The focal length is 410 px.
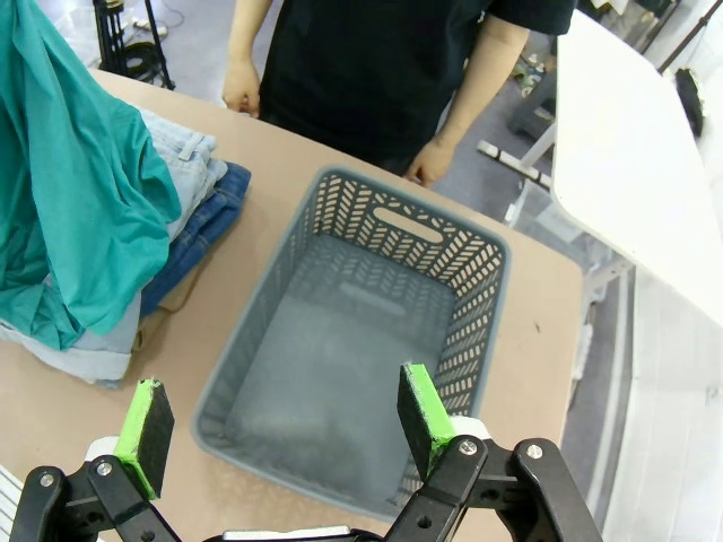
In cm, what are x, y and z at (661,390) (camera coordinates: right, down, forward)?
(121.4, 44.8, 129.7)

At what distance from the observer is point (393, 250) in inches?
19.65

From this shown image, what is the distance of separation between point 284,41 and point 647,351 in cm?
179.3

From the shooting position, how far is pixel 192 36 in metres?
1.857

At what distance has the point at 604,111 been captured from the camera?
861 millimetres

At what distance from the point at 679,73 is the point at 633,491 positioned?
1978mm

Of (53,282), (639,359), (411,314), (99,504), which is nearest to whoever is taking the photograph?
(99,504)

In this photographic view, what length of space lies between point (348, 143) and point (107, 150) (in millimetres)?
491

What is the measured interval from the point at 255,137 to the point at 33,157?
386mm

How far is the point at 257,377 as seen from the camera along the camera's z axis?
426 mm

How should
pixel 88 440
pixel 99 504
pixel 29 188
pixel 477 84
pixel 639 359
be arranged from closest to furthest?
pixel 99 504, pixel 29 188, pixel 88 440, pixel 477 84, pixel 639 359

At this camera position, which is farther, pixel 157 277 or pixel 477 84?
pixel 477 84

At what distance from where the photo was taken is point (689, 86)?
1.363 meters

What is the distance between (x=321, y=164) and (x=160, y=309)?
298 mm

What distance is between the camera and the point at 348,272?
19.70 inches

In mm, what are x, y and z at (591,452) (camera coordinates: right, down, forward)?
(952, 715, 1402)

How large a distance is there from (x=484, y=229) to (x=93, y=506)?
0.414 meters

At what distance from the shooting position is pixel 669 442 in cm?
112.7

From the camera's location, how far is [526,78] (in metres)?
2.295

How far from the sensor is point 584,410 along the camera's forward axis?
4.835ft

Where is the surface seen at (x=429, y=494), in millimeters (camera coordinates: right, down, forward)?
(14, 44, 75)

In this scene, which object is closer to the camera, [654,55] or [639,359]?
[639,359]

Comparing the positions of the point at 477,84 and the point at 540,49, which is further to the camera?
the point at 540,49
